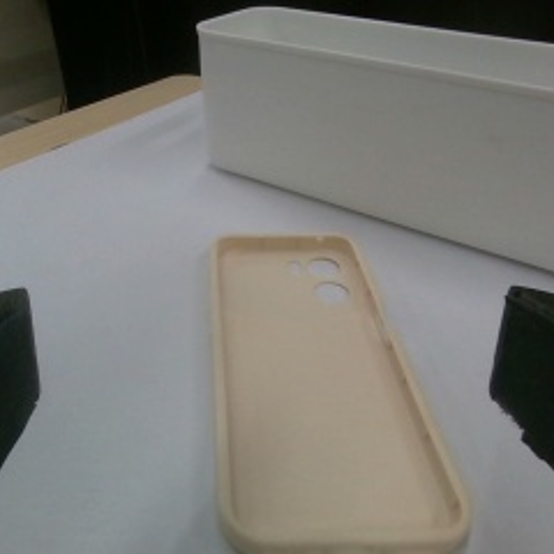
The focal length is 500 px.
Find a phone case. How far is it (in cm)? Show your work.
Position in the image: (322, 382)
Opposite edges: (216, 398), (419, 392)
Apparent size = √((419 - 216)² + (398 - 392)²) = 203 px
True size ≈ 8.1 cm
Distance = focal length · true size / apparent size = 500 · 8.1 / 203 = 20.0 cm
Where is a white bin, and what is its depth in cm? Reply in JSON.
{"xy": [460, 139], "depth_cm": 25.3}
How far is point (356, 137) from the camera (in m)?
0.284
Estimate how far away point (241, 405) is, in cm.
19.9
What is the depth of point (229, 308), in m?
0.245
